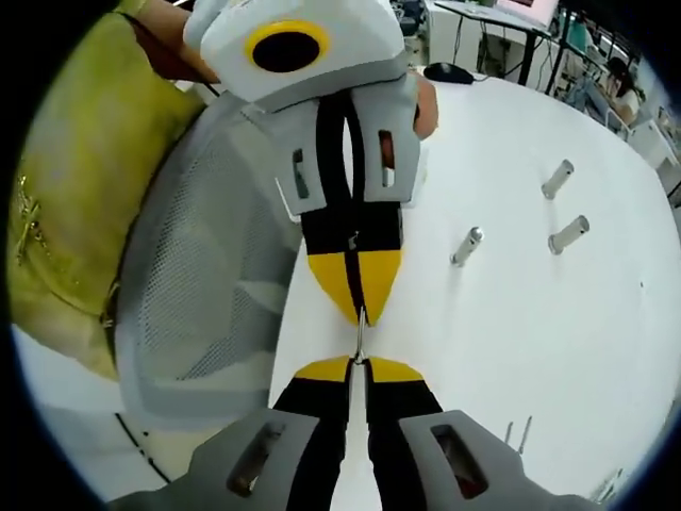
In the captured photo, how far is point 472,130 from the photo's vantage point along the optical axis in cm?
27.1

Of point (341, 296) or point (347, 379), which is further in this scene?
point (341, 296)

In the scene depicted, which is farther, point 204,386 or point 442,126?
point 442,126

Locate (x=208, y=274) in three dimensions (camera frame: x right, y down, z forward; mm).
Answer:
(-141, 14, 192)

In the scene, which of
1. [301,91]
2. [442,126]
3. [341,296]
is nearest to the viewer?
[301,91]

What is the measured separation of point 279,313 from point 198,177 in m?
0.187

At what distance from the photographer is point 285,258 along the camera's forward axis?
0.298 meters

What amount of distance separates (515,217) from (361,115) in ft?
0.772

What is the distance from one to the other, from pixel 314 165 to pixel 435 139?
25.8 centimetres

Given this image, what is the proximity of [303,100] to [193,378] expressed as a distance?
24.2 cm

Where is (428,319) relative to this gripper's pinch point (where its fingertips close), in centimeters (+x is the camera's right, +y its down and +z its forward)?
(7.1, -0.4, 7.8)

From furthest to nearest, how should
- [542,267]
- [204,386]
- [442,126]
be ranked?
[442,126], [542,267], [204,386]

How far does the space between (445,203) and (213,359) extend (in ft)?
1.002

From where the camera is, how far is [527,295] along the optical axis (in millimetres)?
186

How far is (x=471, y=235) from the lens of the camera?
159mm

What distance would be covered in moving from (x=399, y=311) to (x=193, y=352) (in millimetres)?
208

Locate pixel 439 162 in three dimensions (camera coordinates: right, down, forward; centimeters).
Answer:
(11.8, -12.9, 26.0)

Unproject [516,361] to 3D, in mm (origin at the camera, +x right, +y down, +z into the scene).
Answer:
(170, 103, 167)

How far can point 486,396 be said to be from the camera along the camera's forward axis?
16.3 cm

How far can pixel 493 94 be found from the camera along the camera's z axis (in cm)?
29.8

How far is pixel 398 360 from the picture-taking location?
0.197 metres

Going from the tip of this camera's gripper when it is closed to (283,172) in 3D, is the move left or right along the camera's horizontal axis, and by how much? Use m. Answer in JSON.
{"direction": "left", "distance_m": 0.037}

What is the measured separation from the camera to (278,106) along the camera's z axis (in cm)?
8.2

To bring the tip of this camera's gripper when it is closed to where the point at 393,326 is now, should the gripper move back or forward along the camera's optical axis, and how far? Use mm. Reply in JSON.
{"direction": "forward", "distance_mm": 83}

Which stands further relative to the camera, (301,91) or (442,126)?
(442,126)

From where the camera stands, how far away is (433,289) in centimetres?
21.2

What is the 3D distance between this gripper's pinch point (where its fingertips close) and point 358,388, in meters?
0.092
